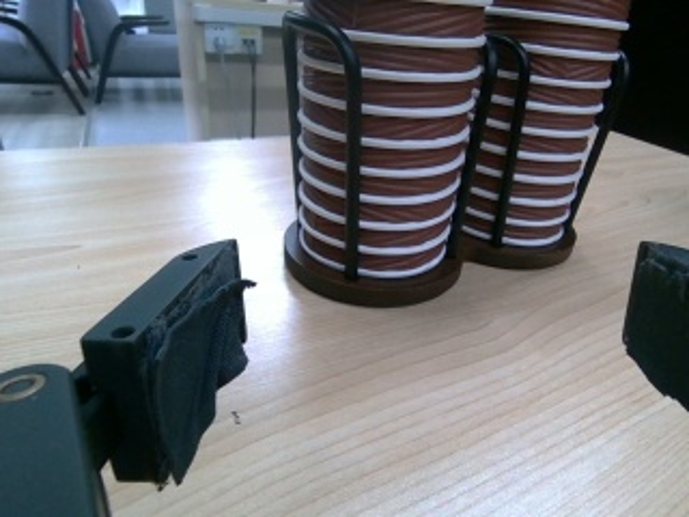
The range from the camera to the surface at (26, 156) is 412 mm.
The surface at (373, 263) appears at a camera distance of 242 mm.
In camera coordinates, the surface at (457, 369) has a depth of 206 mm.
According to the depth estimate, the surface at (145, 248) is 287 mm from the camera.
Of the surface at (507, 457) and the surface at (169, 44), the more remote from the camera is the surface at (169, 44).
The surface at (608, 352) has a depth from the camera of 219 mm.
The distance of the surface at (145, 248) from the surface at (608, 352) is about 262 mm.
